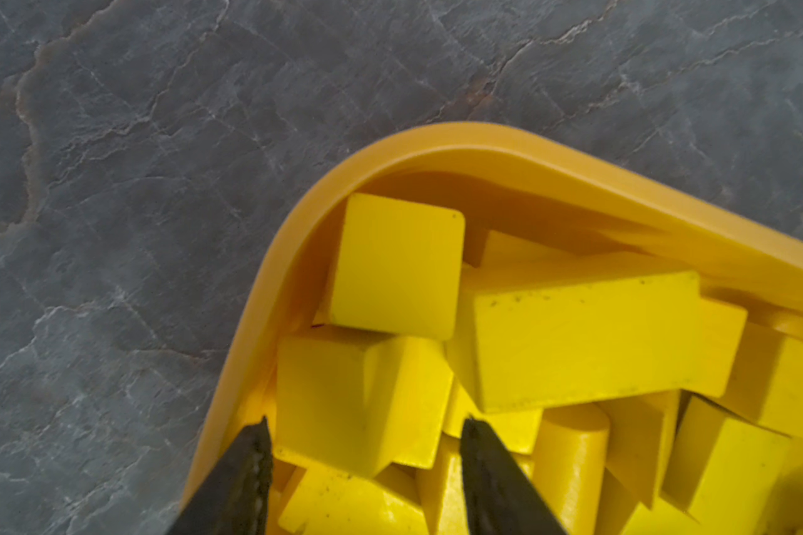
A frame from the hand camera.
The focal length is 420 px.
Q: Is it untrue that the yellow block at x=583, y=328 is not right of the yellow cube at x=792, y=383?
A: no
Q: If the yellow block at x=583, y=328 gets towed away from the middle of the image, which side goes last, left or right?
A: left
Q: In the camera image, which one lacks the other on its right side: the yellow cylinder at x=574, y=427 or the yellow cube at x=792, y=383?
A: the yellow cube
